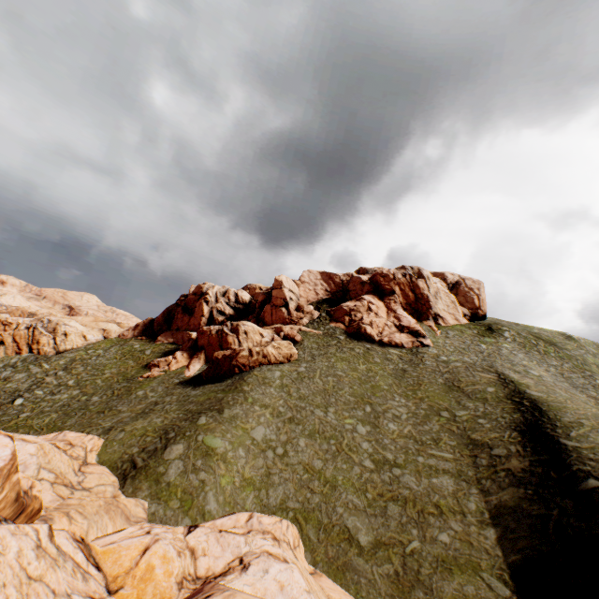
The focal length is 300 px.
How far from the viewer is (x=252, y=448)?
73.8 feet

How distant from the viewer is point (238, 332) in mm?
43250

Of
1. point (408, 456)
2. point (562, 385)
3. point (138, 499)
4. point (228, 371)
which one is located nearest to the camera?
point (138, 499)

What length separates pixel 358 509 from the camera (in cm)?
1870

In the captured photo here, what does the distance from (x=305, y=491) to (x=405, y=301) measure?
128ft

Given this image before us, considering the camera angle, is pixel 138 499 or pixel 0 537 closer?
pixel 0 537

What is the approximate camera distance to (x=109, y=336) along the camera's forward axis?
53719mm

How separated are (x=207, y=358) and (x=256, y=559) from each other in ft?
108

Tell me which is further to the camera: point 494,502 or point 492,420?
point 492,420

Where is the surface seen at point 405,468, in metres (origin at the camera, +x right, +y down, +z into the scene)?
(7.78, 12.37, 21.94)

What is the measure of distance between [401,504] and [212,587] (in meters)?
15.1

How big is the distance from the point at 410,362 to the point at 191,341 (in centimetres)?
3160

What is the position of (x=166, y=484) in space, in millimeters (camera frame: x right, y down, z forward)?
(-8294, 11495, 18625)

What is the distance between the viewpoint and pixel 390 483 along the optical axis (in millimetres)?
20703

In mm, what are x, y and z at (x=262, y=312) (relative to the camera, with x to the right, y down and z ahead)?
(-6442, 2202, 52188)

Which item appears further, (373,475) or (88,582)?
(373,475)

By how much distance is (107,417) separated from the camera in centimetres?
2770

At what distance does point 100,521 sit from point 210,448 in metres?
10.0

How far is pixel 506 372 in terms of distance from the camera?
3569 cm

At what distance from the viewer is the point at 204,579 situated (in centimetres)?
1033

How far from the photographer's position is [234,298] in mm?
58219

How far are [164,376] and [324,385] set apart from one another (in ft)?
68.0

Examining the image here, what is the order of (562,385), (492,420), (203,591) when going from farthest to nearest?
(562,385), (492,420), (203,591)
